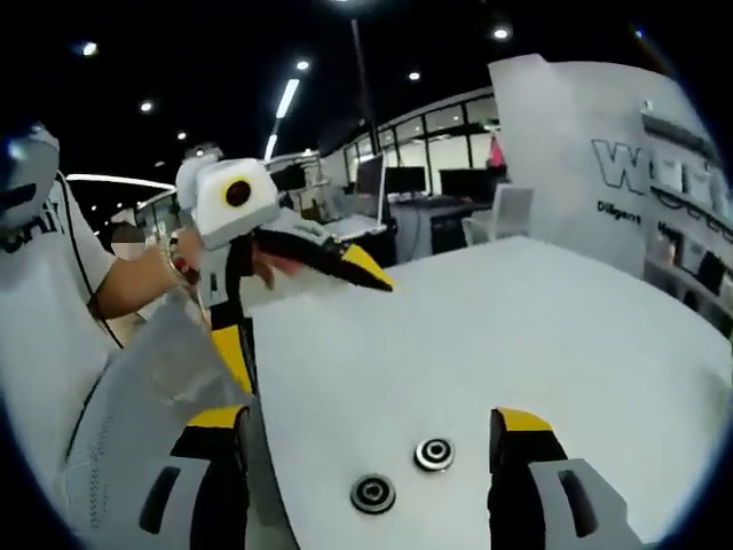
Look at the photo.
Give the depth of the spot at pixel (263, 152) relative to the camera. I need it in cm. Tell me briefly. About 435 cm from the camera.
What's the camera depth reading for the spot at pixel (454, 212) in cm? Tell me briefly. Close to 207 cm.
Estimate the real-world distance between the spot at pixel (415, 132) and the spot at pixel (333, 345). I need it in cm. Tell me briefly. It's about 436 cm.
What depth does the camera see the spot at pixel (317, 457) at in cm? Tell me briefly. Approximately 22 cm.
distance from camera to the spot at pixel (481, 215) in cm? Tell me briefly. About 183 cm from the camera.
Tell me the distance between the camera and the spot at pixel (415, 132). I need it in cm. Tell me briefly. Somewhere near 355 cm.
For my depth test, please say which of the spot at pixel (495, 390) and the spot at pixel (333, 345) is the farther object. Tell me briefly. The spot at pixel (333, 345) is farther.
